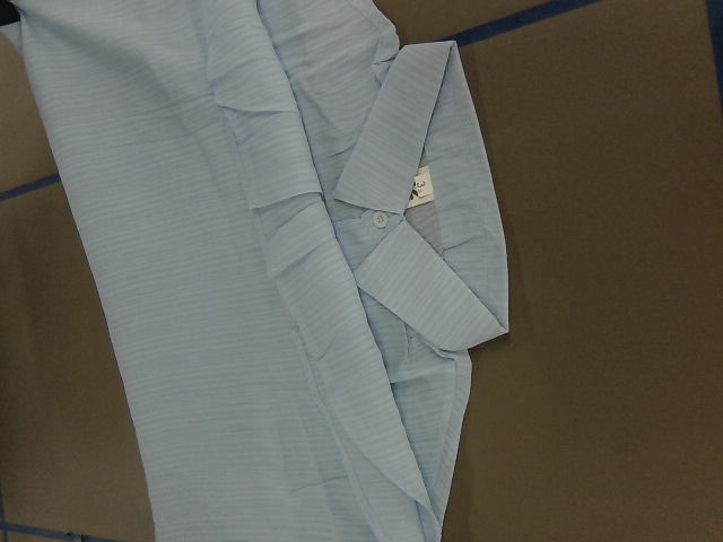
Operator: Please determine how far apart the surface at (57, 460) and the surface at (85, 391) are. (Unit: cm) Number only.
Robot: 10.0
Operator: Can you tell how far the surface at (464, 302) is from the camera, in cm? Number only.
Robot: 36.0
Operator: Guess how far the surface at (57, 460) is from the lens. (Unit: cm) Number only.
Robot: 57.8
Operator: Camera distance of the surface at (176, 323), in cm? Number only.
Robot: 48.4
Operator: Which is at a greater distance from the camera, the surface at (424, 162) or the surface at (662, 442)?
Robot: surface at (424, 162)
